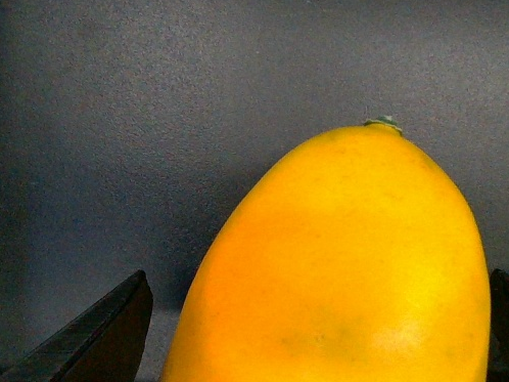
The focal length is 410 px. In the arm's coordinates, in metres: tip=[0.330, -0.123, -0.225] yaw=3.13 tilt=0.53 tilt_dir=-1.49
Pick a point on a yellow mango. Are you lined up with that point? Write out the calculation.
Yellow mango: at (336, 310)
Where the gripper would land: (309, 281)
Offset right in the picture: about 0.003 m
Offset up in the picture: about 0.003 m
Picture right, in the arm's axes = (cos(yaw), sin(yaw)) = (cos(3.13), sin(3.13)) = (-1.000, 0.012)
Picture up, in the arm's axes = (-sin(yaw), cos(yaw)) = (-0.012, -1.000)
Move = offset right * picture right + offset up * picture up = 0.003 * (-1.000, 0.012) + 0.003 * (-0.012, -1.000) = (-0.003, -0.003) m
Goal = tip + move = (0.330, -0.123) + (-0.003, -0.003) = (0.327, -0.126) m
Length of the move = sqrt((-0.003)^2 + (-0.003)^2) = 0.004 m
Lined up (within 0.02 m)? 0.004 < 0.02, so yes
